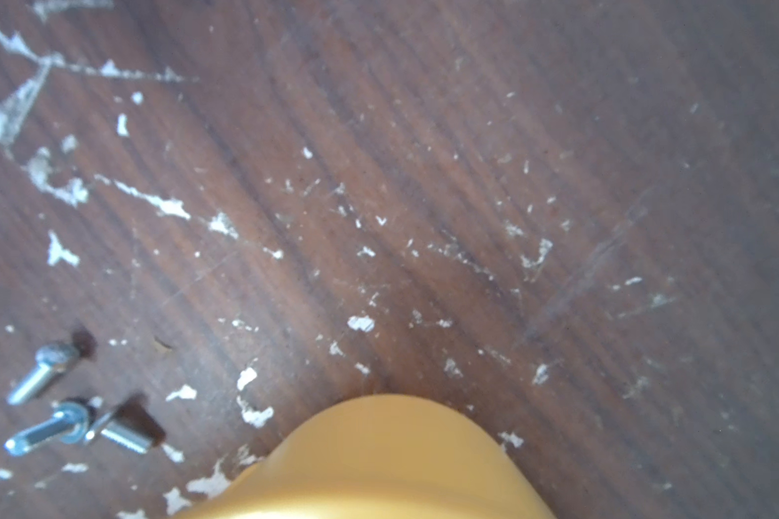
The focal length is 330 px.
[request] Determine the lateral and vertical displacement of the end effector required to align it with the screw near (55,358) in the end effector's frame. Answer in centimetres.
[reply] It's 10.3 cm left and 2.5 cm up.
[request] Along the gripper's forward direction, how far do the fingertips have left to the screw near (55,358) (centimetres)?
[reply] About 1.4 cm along the axis.
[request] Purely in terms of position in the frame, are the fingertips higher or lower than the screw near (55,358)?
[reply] The fingertips are lower in the frame.
